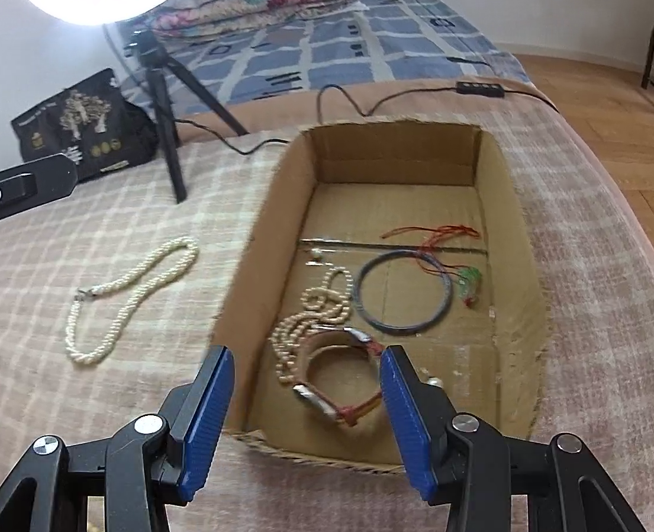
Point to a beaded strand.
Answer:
[309, 323]

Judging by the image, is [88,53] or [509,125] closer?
[509,125]

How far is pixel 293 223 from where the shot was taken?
29.5cm

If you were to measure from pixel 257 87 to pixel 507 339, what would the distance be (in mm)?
576

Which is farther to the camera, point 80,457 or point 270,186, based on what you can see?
point 270,186

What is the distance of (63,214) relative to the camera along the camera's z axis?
0.42m

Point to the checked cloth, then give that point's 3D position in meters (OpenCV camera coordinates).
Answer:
(36, 281), at (-0.348, 0.021, 0.337)

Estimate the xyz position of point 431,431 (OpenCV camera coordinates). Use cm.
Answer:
(2.5, 3.8, 7.6)

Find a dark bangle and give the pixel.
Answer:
(403, 290)

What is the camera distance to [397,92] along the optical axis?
0.46 m

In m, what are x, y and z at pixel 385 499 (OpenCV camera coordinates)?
(0.035, 0.132, 0.176)

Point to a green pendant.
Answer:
[469, 278]

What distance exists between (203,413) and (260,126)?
0.43 m

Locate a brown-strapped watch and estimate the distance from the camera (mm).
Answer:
[344,382], 218 mm

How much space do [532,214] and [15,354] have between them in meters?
0.53

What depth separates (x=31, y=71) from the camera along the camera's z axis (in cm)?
53.9

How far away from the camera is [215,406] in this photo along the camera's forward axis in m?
0.09

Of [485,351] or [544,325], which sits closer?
[544,325]

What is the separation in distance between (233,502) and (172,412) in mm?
151

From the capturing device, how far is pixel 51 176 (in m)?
0.11

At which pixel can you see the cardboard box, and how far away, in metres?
[499,207], 0.248 metres

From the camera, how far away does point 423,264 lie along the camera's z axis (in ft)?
0.88

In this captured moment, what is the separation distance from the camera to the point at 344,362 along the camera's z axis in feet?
0.74
